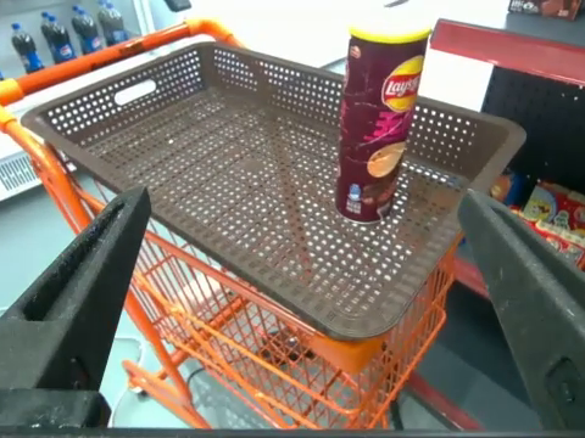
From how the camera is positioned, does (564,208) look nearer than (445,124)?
No

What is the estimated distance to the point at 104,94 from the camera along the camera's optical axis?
0.579 meters

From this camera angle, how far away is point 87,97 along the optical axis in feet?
1.843

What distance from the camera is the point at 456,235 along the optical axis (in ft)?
1.095

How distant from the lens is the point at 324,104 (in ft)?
1.934

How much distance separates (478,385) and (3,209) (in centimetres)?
190.3

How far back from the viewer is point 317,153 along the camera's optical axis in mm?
554

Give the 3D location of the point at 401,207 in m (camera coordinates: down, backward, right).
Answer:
(-0.013, -0.469, 0.126)

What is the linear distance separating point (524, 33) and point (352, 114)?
1.088 feet

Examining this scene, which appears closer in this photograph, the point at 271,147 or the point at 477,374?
the point at 271,147

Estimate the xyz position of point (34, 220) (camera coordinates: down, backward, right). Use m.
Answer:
(0.007, -1.630, -1.098)

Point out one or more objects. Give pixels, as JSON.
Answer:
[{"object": "yellow lid", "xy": [391, 24]}]

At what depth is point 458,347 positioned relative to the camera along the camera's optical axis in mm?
1018

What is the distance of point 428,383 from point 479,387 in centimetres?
11.8

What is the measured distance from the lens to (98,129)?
0.582 meters

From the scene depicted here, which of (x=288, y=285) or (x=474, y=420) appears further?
(x=474, y=420)

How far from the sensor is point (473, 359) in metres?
0.999

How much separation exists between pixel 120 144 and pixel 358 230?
37.5 centimetres
